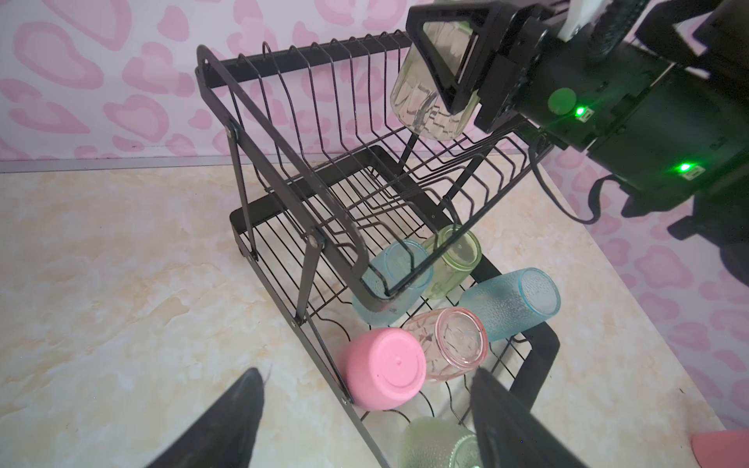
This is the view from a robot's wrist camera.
Question: If the rack located at (540, 353) were pushed to the left in the image, would it end up nearer the photo's centre?
Answer: Yes.

Question: If the image were flipped top to bottom before planning, on which side, left or right, would the rack located at (540, 353) appear?
Answer: Right.

Question: Does the teal cup located at (510, 300) sit sideways between the opaque pink cup located at (385, 368) and the image's right edge?
Answer: Yes.

